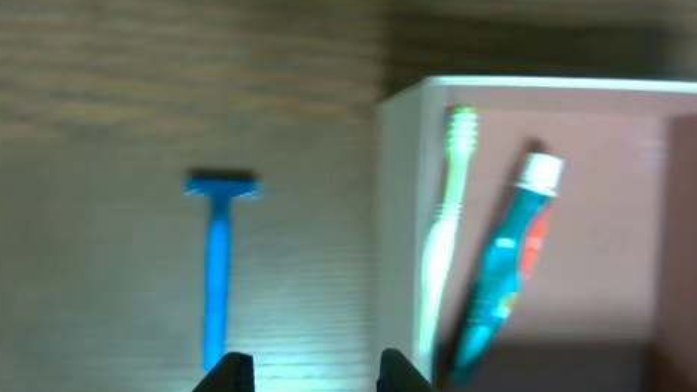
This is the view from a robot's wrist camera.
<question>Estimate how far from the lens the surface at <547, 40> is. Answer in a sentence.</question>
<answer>The camera sees the surface at <547, 40> at a depth of 31.3 centimetres.</answer>
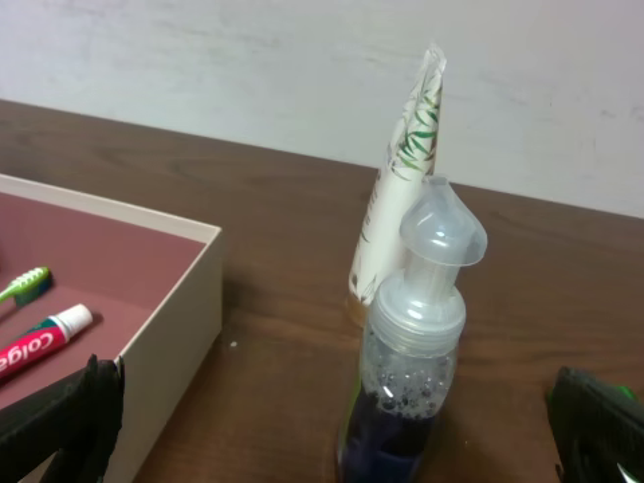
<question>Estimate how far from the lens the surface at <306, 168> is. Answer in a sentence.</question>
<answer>The camera sees the surface at <306, 168> at a depth of 56.7 centimetres.</answer>
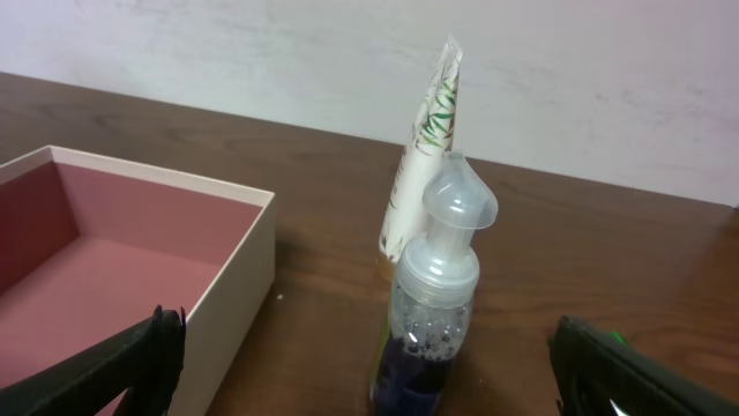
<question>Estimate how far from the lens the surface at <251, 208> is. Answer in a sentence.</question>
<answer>The camera sees the surface at <251, 208> at a depth of 27.8 centimetres.</answer>
